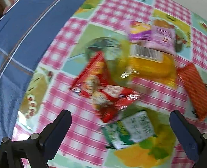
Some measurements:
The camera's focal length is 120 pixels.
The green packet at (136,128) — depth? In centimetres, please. Looks like 15.3 centimetres.
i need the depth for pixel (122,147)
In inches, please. About 5.7 inches from the camera.
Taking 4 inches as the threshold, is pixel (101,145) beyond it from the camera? yes
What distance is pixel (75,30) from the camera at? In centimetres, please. 22.4 centimetres or so.
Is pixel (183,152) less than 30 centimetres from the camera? yes
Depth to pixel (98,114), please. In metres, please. Roughly 0.162 metres.
